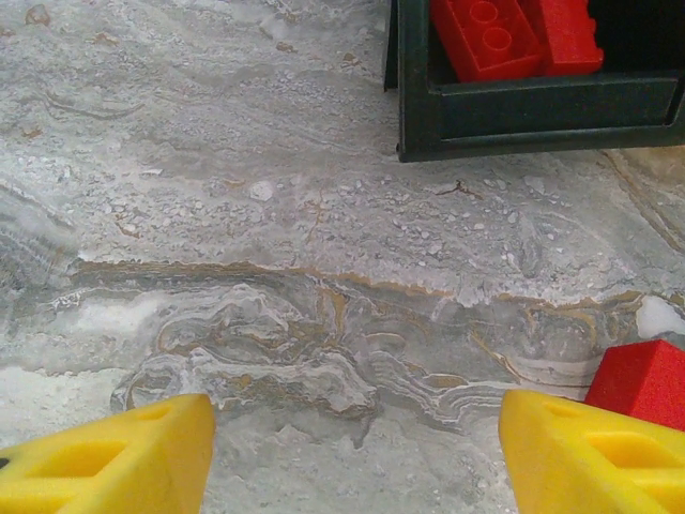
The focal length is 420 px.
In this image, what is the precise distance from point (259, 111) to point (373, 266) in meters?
0.096

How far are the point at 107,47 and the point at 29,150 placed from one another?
6.8 cm

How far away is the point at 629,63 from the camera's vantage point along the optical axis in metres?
0.186

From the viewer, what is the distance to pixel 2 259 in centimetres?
18.6

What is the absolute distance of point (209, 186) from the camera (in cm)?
19.5

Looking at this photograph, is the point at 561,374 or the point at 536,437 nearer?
the point at 536,437

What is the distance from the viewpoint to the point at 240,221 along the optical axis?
0.622 ft

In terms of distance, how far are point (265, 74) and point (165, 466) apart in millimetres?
192

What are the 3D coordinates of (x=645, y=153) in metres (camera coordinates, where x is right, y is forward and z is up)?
(0.141, 0.196, 0.049)

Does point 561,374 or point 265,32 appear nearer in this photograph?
point 561,374

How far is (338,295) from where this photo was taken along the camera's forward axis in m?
0.179

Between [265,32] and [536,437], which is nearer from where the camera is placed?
[536,437]

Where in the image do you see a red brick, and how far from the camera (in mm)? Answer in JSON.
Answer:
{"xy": [645, 375], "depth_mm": 138}

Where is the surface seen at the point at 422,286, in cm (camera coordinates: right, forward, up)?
(3.2, 18.0, -1.2)

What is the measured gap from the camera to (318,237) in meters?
0.187

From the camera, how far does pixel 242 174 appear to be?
197mm

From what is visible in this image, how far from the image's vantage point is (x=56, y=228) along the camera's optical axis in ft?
0.624

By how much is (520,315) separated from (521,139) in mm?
71
